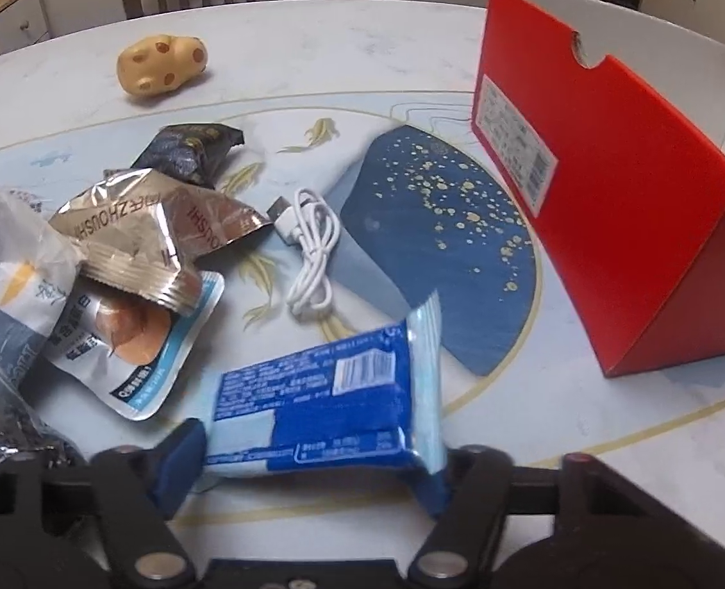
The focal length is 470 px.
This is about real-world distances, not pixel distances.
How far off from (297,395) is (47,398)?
0.12 m

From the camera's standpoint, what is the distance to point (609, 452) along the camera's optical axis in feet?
0.56

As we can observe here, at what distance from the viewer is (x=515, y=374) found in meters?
0.19

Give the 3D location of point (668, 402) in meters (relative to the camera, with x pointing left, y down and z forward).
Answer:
(-0.145, 0.047, 0.186)

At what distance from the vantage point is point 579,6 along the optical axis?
25.5cm

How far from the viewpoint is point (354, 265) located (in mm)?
225

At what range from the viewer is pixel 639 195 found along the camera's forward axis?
16.1 centimetres

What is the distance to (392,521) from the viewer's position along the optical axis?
0.15 meters

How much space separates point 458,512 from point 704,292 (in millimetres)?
146

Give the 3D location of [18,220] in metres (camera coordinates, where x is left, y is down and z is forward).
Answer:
(0.126, -0.030, 0.142)

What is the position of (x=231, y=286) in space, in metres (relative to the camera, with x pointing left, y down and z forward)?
(0.059, -0.004, 0.211)

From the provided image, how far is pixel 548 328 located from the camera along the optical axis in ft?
0.68

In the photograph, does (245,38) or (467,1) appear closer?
(245,38)

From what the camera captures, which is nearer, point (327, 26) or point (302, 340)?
point (302, 340)

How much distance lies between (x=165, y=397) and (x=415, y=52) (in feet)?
1.28

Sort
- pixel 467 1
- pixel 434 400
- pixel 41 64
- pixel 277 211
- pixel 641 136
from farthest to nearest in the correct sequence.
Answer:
pixel 467 1
pixel 41 64
pixel 277 211
pixel 641 136
pixel 434 400

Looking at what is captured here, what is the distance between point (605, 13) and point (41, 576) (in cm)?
38.1

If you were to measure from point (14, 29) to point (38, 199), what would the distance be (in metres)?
0.92

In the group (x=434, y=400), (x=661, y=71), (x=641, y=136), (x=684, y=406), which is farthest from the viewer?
(x=661, y=71)

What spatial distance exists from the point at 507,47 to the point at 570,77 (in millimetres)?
68

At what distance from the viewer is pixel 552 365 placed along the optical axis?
0.20m

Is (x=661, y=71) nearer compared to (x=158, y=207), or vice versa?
(x=158, y=207)

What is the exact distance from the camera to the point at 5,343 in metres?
0.14
